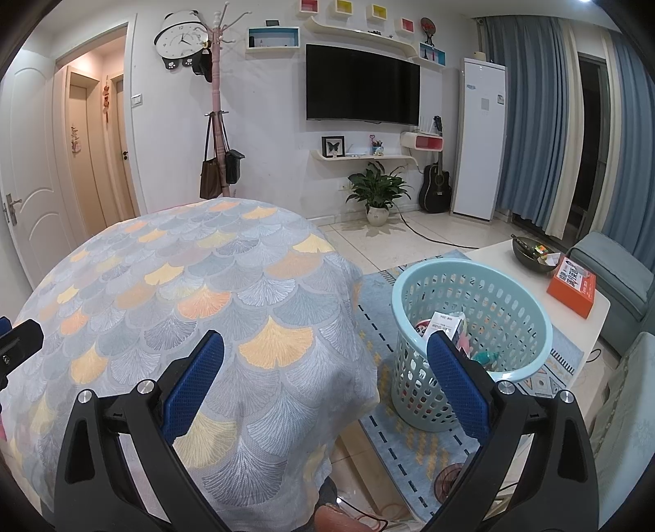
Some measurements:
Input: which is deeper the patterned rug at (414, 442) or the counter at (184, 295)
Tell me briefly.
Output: Looks like the patterned rug.
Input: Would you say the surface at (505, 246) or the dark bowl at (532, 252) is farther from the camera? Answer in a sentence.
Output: The surface at (505, 246) is the more distant one.
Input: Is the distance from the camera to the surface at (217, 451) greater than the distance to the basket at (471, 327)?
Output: No
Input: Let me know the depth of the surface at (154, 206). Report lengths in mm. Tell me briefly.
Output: About 1539 mm.
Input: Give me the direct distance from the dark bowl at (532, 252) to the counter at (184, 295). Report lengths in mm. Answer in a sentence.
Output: That's roughly 1224 mm.
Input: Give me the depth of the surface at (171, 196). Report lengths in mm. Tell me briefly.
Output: 1561 mm or so.
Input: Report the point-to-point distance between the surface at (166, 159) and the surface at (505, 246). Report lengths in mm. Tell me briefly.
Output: Around 2168 mm.
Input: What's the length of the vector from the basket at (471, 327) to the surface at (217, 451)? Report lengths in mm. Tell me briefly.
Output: Straight line: 494 mm.
